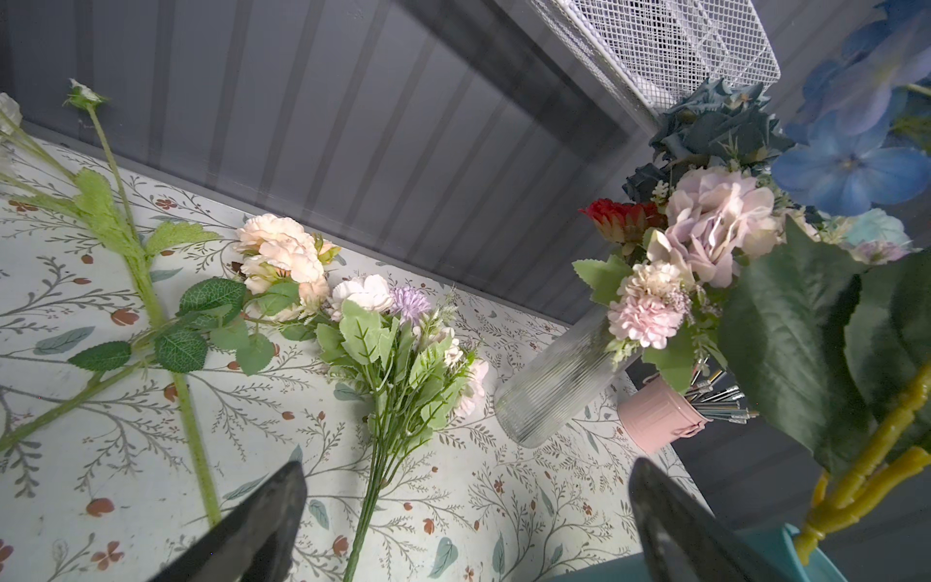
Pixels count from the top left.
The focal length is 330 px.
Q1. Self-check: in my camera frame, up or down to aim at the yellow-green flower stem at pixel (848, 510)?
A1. down

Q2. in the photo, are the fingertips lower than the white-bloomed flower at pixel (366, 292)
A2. yes

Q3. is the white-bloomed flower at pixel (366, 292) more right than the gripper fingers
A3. no

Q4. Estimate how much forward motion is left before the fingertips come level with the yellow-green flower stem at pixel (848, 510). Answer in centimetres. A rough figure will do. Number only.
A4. 4

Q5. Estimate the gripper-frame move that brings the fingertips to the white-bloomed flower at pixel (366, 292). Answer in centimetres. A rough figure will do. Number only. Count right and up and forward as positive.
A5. (-9, -5, 20)

